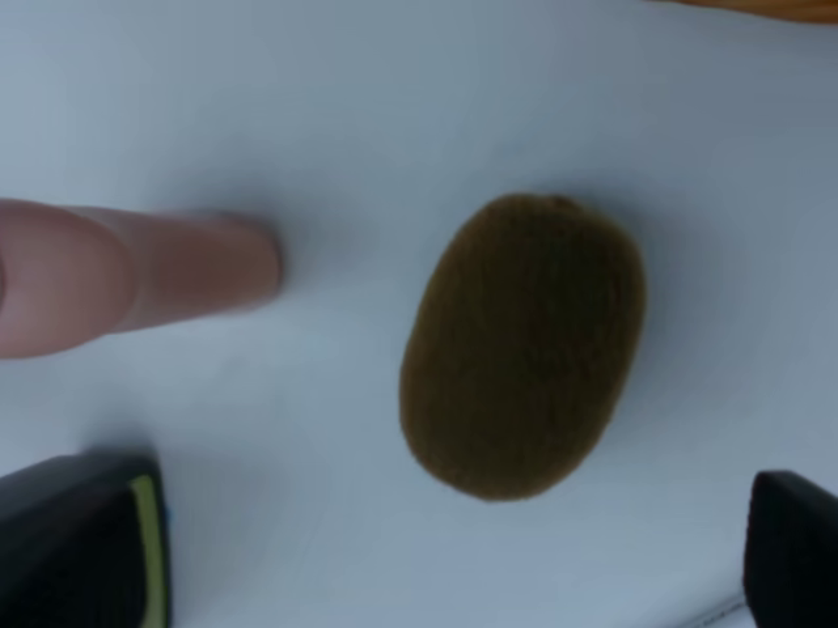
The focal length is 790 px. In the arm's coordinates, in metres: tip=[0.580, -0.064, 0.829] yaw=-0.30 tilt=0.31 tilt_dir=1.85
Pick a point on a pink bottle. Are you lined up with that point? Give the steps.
Pink bottle: at (118, 275)
Spot straight below the gripper: (488, 413)
Error right in the image: about -0.067 m
Error up in the image: about 0.036 m
Image right, in the arm's axes = (cos(yaw), sin(yaw)) = (cos(-0.30), sin(-0.30)) = (0.955, -0.296)
Image up, in the arm's axes = (-sin(yaw), cos(yaw)) = (0.296, 0.955)
Move = error right * image right + error up * image up = -0.067 * (0.955, -0.296) + 0.036 * (0.296, 0.955) = (-0.053, 0.054) m
Target = tip + move = (0.580, -0.064) + (-0.053, 0.054) = (0.527, -0.010) m
Length of the move = sqrt((-0.053)^2 + 0.054^2) = 0.076 m
Lined up (within 0.02 m)? 0.076 >= 0.02, so no
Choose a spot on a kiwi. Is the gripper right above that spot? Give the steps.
Kiwi: at (524, 347)
Spot straight below the gripper: (488, 413)
Error right in the image: about 0.008 m
Error up in the image: about 0.016 m
Image right, in the arm's axes = (cos(yaw), sin(yaw)) = (cos(-0.30), sin(-0.30)) = (0.955, -0.296)
Image up, in the arm's axes = (-sin(yaw), cos(yaw)) = (0.296, 0.955)
Move = error right * image right + error up * image up = 0.008 * (0.955, -0.296) + 0.016 * (0.296, 0.955) = (0.012, 0.013) m
Target = tip + move = (0.580, -0.064) + (0.012, 0.013) = (0.592, -0.051) m
Length of the move = sqrt(0.012^2 + 0.013^2) = 0.018 m
Lined up (within 0.02 m)? 0.018 < 0.02, so yes
